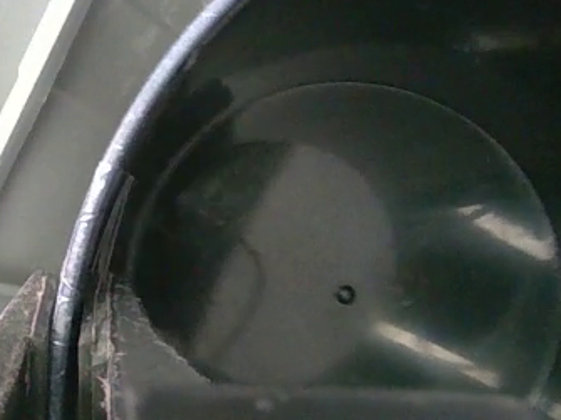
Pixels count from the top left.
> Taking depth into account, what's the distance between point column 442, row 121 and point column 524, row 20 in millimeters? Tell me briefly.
approx 39 mm
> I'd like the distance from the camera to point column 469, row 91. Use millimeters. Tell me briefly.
215 mm, roughly.
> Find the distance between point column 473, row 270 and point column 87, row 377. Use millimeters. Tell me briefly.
Roughly 150 mm.
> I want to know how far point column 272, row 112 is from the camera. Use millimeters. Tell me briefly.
Looks like 214 mm.
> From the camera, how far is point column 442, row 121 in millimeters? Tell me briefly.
Roughly 222 mm.
